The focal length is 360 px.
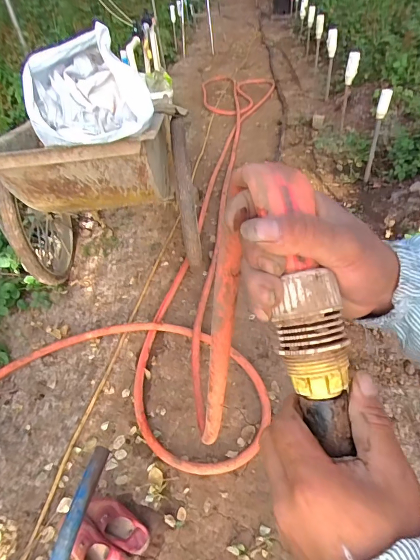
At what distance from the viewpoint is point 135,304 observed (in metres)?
1.705

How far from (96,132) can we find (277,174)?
39.61 inches

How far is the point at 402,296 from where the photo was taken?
0.240 meters

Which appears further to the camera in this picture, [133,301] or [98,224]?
[98,224]

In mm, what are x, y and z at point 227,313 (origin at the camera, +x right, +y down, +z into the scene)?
(23, 44, 475)

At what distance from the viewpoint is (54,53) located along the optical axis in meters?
1.137

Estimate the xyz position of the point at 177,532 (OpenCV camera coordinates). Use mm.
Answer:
(-91, 705, 1016)

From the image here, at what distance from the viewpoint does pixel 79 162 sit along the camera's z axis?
1213mm

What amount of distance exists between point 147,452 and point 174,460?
102 mm

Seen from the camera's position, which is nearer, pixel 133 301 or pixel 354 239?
pixel 354 239

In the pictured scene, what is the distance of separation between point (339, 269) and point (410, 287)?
0.185 feet

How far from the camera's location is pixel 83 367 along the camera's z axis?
1.461 metres

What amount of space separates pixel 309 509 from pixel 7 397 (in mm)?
1485

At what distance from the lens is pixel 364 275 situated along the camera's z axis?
0.736 feet

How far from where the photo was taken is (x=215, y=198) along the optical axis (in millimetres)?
2528

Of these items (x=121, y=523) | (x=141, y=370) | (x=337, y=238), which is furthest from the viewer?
(x=141, y=370)

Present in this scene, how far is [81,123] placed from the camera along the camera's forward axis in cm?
111.3

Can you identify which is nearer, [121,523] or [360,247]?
[360,247]

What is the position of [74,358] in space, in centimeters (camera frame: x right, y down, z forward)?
(-55.5, 32.4, 149.4)

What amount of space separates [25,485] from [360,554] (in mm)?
1277

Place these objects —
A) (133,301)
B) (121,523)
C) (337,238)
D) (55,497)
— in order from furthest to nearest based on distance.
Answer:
(133,301), (55,497), (121,523), (337,238)

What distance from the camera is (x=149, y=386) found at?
1364 millimetres

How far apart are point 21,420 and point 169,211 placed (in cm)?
144.1
